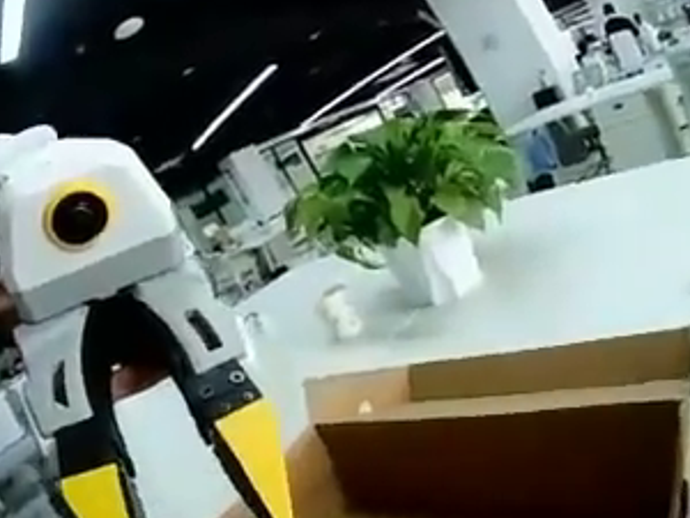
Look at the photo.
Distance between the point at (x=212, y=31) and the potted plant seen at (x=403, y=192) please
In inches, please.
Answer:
Around 155 in.
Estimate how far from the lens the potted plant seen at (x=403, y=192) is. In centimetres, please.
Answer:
I'd say 70 cm.
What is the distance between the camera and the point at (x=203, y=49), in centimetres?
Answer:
The point at (x=203, y=49) sits about 414 cm away.
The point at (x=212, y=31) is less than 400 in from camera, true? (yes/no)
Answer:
yes
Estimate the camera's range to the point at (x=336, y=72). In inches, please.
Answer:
About 235 in.
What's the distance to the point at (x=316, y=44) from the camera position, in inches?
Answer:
211 in or so.
